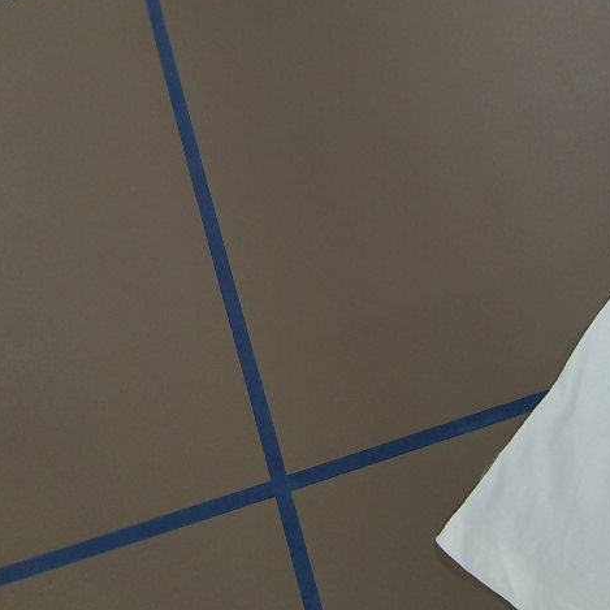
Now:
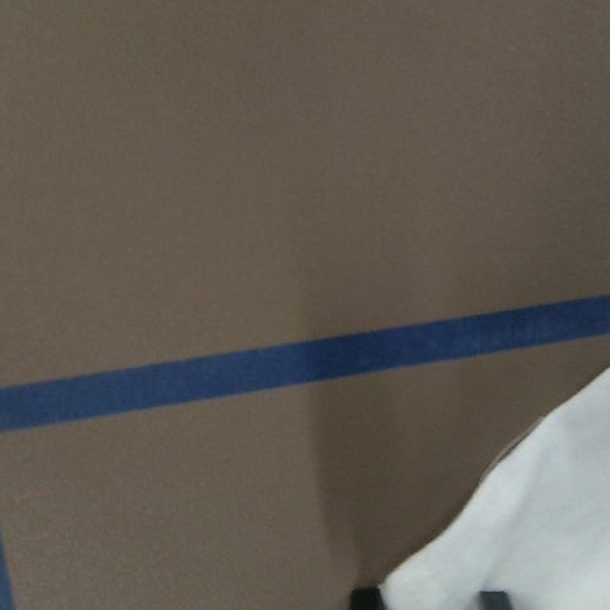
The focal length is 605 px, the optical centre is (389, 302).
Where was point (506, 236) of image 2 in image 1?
[469, 385]
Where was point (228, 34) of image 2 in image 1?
[357, 333]
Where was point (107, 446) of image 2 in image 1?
[335, 489]
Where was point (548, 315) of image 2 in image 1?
[492, 412]
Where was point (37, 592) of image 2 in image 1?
[316, 552]
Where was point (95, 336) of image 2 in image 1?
[326, 447]
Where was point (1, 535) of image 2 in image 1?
[301, 530]
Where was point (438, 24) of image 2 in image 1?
[428, 315]
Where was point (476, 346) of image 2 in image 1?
[466, 429]
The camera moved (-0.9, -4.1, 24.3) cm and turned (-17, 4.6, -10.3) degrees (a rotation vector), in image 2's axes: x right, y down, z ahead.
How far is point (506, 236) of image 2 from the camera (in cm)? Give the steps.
Match in image 1: (469, 385)
Lens distortion: small
Without the rotation = (469, 385) rotated by (17, -4.6, 10.3) degrees = (420, 214)
Shift in x = 420 - 506 = -86 px
Pixels from centre = 420 - 389 = 31 px
Depth = (focal length · move right - pixels from centre · move ahead) / shift = (605 · (-0.9) - 31 · 24.3) / (-86) = (-544.5 - 753.3) / (-86) = -1297.8 / (-86) = 15.1 cm
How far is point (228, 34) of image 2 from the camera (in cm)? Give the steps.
Match in image 1: (357, 333)
Lens distortion: small
Without the rotation = (357, 333) rotated by (17, -4.6, 10.3) degrees = (318, 140)
Shift in y = 140 - 34 = 106 px
Pixels from centre = 140 - 302 = -162 px
Depth = (focal length · move down - pixels from centre · move ahead) / shift = (605 · (-4.1) - (-162) · 24.3) / 106 = (-2480.5 - (-3936.6)) / 106 = 1456.1 / 106 = 13.7 cm
